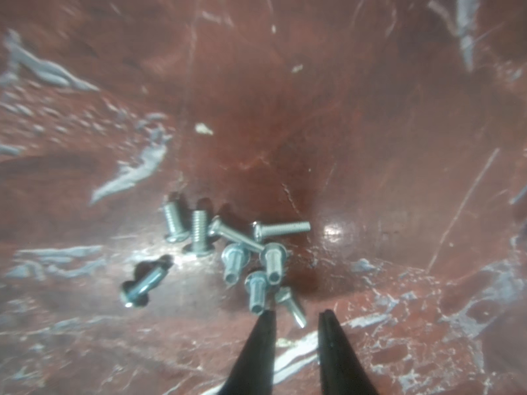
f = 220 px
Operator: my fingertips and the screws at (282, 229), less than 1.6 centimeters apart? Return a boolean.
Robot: false
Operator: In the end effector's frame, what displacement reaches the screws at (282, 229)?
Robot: 0.6 centimeters to the left, 3.7 centimeters up, 1.1 centimeters forward
